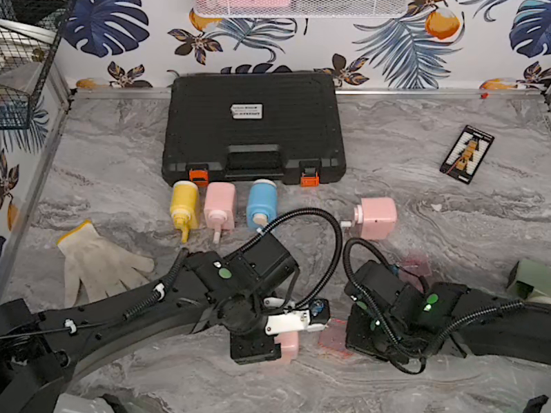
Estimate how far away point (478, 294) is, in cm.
61.1
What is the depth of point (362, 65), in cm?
122.6
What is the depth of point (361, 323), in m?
0.776
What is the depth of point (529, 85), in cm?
127.9
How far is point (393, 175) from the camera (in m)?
1.101
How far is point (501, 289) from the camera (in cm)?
93.1
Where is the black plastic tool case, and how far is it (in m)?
(230, 122), 1.088 m
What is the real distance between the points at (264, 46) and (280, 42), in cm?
4.0
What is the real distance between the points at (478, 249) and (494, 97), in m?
0.457
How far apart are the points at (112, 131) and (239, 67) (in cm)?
33.0
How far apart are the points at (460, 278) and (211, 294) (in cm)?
55.6
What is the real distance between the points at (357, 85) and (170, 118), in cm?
46.9
